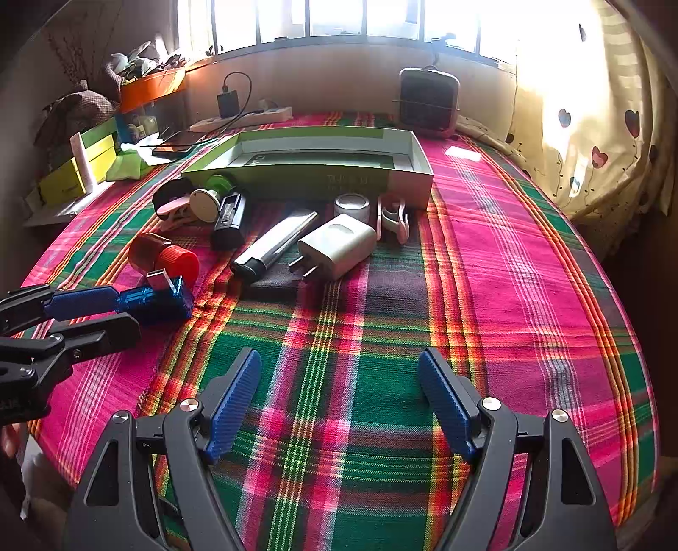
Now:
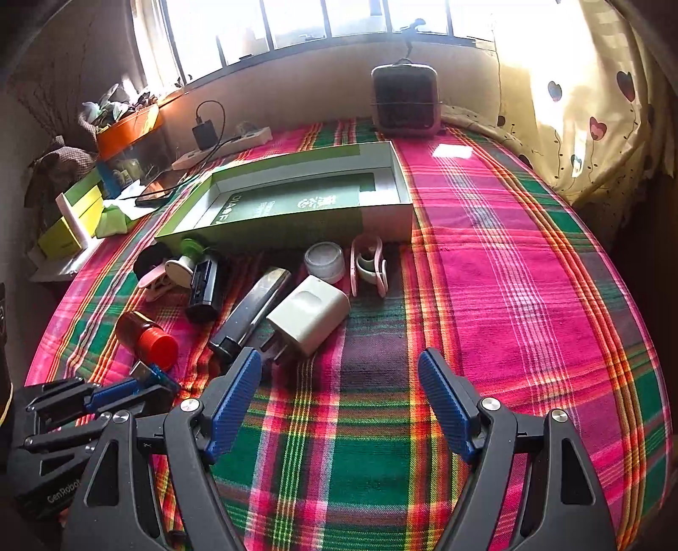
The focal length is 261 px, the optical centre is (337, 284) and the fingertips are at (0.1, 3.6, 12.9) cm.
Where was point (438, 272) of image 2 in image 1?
[450, 235]
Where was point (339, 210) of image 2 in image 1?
[369, 169]
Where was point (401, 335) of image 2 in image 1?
[420, 274]
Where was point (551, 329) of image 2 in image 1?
[546, 295]
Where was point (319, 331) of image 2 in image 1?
[350, 257]
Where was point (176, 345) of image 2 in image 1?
[197, 263]
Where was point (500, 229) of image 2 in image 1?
[502, 216]
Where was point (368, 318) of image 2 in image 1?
[390, 259]
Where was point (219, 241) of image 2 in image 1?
[248, 182]
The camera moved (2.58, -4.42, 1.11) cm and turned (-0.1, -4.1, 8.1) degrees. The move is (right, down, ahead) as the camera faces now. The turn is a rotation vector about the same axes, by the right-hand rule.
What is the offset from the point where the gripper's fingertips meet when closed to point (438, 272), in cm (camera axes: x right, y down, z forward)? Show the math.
In image 1: (450, 235)
Lens distortion: too large to triangulate
Estimated depth ≈ 17.5 cm
Right of the camera ≈ 7.2 cm
Down from the camera ≈ -0.9 cm
From the fingertips = (right, down, depth) − fingertips = (7.2, -0.9, 17.5) − (0.1, 3.6, 12.9) = (7.1, -4.5, 4.6) cm
Between the fingers? no
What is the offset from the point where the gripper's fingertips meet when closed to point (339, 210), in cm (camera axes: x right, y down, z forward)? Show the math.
In image 1: (369, 169)
Lens distortion: too large to triangulate
Estimated depth ≈ 18.4 cm
Right of the camera ≈ 0.1 cm
Down from the camera ≈ -5.4 cm
From the fingertips = (right, down, depth) − fingertips = (0.1, -5.4, 18.4) − (0.1, 3.6, 12.9) = (0.0, -9.0, 5.5) cm
Between the fingers? no
